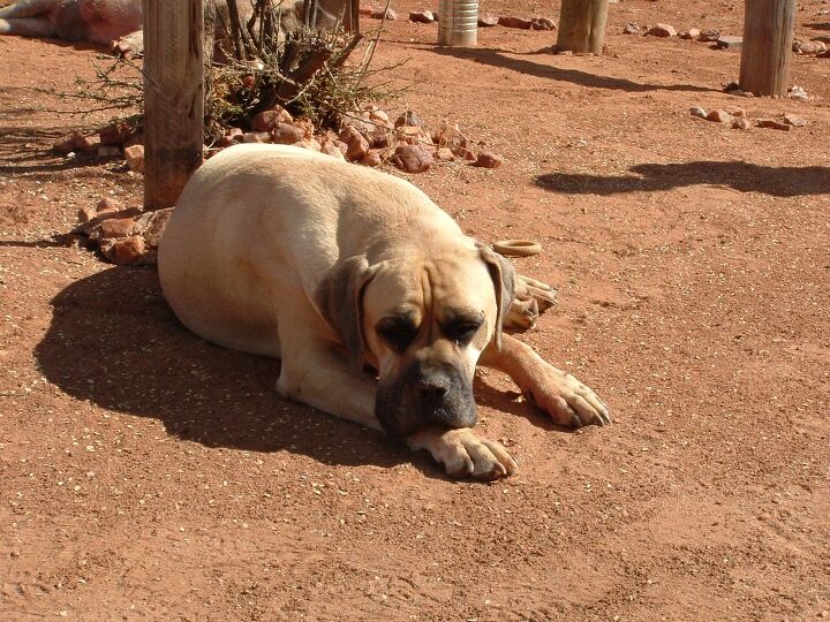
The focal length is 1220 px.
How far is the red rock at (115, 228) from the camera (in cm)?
592.6
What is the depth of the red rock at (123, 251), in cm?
580.5
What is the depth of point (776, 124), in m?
9.74
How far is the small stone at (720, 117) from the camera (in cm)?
976.6
